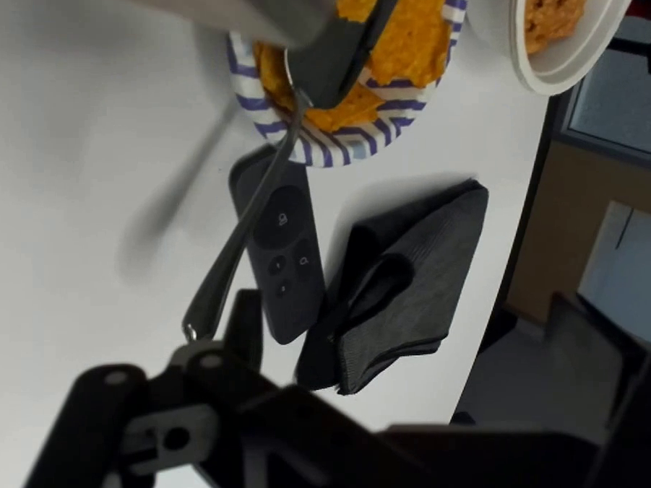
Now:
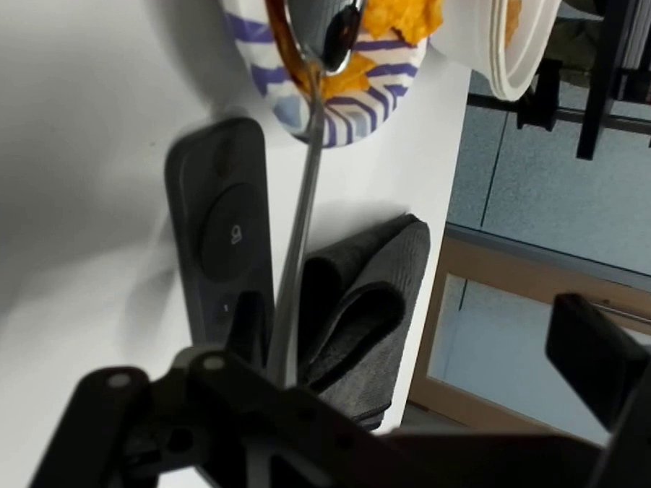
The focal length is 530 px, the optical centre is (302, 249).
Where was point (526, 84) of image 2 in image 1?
[580, 74]
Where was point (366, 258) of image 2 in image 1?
[408, 226]
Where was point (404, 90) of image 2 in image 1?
[409, 121]
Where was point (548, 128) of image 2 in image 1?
out of view
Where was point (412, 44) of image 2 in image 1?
[420, 86]
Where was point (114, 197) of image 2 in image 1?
[196, 204]
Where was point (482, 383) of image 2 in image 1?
[636, 319]
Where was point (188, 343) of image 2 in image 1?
[253, 286]
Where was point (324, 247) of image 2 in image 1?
[371, 216]
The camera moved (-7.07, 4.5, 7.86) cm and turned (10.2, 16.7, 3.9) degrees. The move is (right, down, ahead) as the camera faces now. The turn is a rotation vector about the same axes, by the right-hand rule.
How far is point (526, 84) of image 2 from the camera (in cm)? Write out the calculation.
In image 1: (580, 74)
Lens distortion: small
With the camera's turn undone = (580, 74) rotated by (-10.2, -16.7, -3.9) degrees = (390, 175)
Shift in x = 390 − 526 = -136 px
Pixels from centre = 390 − 302 = 88 px
Depth = (focal length × move right − pixels from centre × move ahead) ÷ shift = (530 × (-7.07) − 88 × 7.86) ÷ (-136) = (-3747.1 − 691.68) ÷ (-136) = -4438.78 ÷ (-136) = 32.6 cm
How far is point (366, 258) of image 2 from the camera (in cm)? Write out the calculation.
In image 1: (408, 226)
Lens distortion: small
With the camera's turn undone = (408, 226) rotated by (-10.2, -16.7, -3.9) degrees = (253, 319)
Shift in x = 253 − 366 = -113 px
Pixels from centre = 253 − 302 = -49 px
Depth = (focal length × move right − pixels from centre × move ahead) ÷ shift = (530 × (-7.07) − (-49) × 7.86) ÷ (-113) = (-3747.1 − (-385.14)) ÷ (-113) = -3361.96 ÷ (-113) = 29.8 cm
